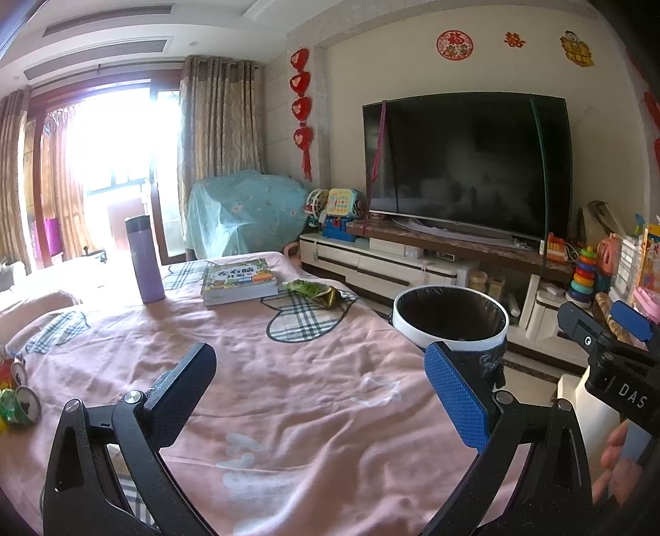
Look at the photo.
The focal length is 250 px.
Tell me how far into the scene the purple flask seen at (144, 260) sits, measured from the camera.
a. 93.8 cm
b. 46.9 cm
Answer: b
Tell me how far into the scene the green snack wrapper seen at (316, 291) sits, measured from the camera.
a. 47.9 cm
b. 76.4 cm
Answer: a
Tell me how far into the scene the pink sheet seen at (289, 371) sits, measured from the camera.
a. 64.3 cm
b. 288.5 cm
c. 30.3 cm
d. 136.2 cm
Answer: c
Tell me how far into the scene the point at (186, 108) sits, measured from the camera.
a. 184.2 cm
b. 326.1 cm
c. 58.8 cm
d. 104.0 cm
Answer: a
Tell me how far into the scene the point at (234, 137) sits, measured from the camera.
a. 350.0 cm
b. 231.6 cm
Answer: b
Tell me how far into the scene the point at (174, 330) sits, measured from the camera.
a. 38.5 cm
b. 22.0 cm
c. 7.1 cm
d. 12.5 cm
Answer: a
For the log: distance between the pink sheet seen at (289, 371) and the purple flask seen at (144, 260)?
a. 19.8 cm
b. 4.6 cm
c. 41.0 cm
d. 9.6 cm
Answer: c
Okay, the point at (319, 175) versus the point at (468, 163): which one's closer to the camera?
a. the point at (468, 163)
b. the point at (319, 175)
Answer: a
